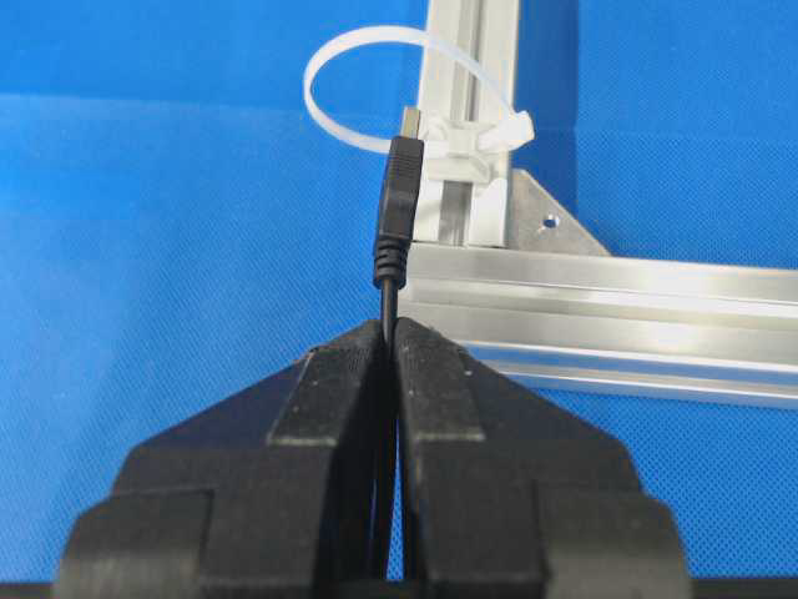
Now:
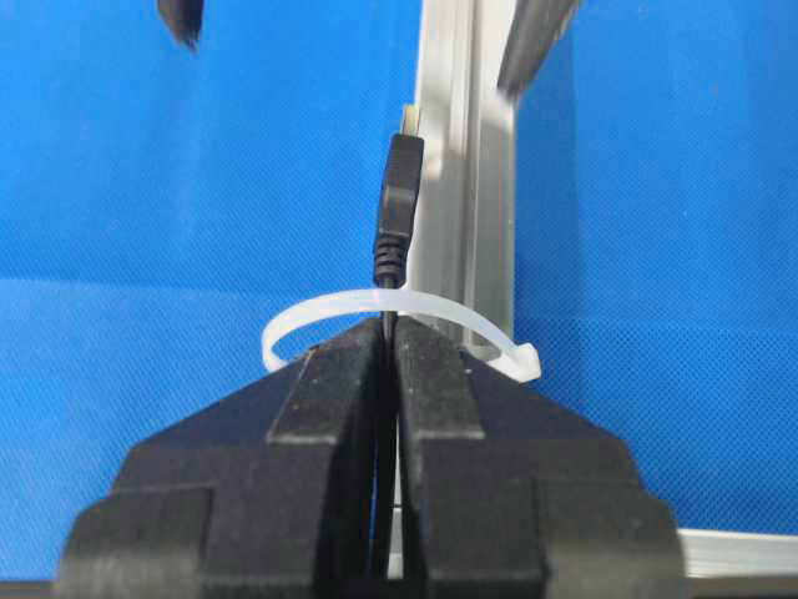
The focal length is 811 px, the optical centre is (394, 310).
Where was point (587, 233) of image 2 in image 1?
[585, 63]
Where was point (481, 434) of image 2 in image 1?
on the gripper
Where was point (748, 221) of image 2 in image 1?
[731, 53]
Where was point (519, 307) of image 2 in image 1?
hidden
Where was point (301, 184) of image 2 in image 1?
[331, 25]
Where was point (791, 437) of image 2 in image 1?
[759, 223]
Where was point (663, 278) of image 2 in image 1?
[652, 99]
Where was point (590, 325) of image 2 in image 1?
[584, 135]
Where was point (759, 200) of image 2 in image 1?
[742, 36]
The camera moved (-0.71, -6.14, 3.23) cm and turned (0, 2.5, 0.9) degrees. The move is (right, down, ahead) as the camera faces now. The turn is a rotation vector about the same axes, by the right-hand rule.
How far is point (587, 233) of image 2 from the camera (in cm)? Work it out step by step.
In image 1: (585, 63)
Lens distortion: small
Without the rotation = (585, 63) rotated by (0, -2.5, -0.9) degrees = (544, 63)
Parallax in y = 63 − 233 = -170 px
Pixels from centre = 63 − 310 = -247 px
Depth = (focal length × move down − pixels from centre × move ahead) ÷ parallax = (811 × (-6.14) − (-247) × 3.23) ÷ (-170) = (-4979.54 − (-797.81)) ÷ (-170) = -4181.73 ÷ (-170) = 24.6 cm
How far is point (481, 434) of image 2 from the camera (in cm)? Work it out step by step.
In image 1: it moves with the camera, so can't triangulate
Depth by eye ≈ 8.8 cm
